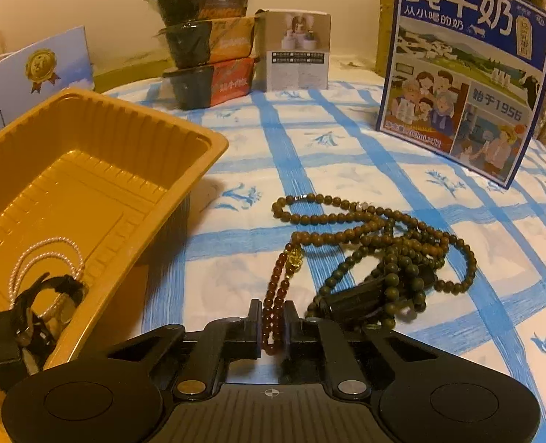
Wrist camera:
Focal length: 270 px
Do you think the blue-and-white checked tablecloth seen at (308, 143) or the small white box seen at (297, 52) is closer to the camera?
the blue-and-white checked tablecloth
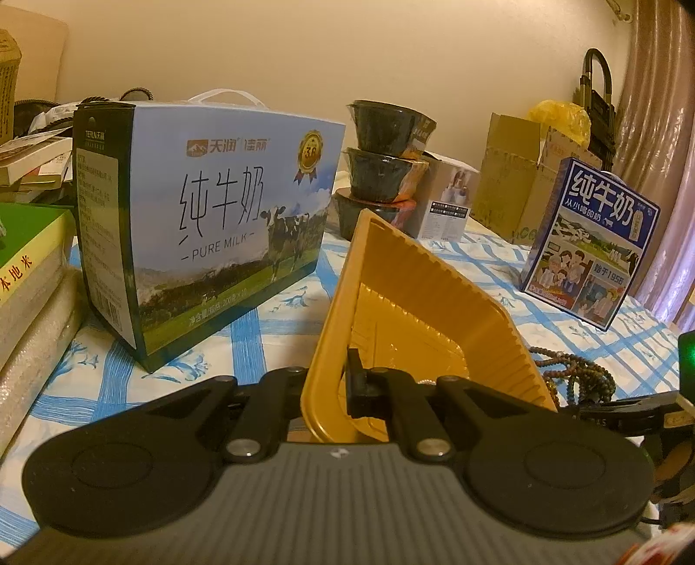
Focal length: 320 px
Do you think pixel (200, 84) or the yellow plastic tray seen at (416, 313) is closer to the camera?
the yellow plastic tray seen at (416, 313)
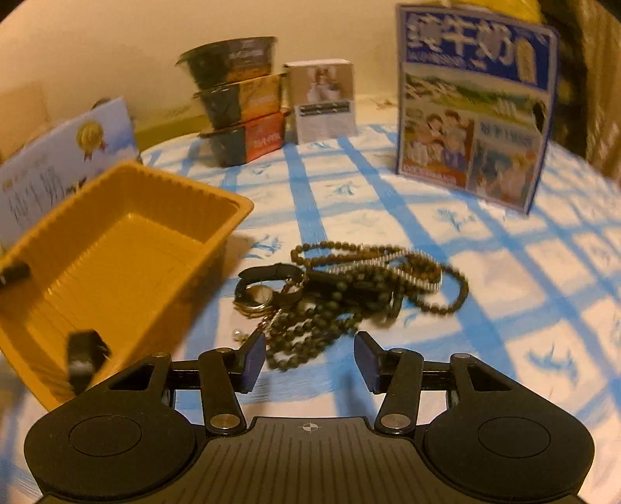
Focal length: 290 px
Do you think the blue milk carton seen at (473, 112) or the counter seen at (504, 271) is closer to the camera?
the counter
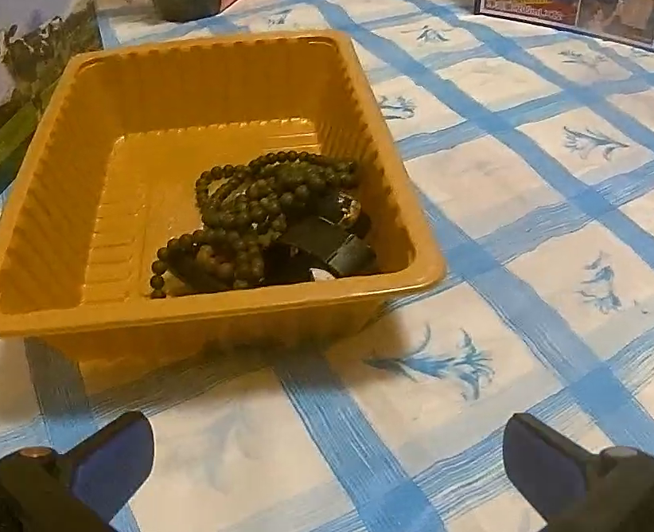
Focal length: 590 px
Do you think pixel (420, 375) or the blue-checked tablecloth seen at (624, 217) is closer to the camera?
pixel (420, 375)
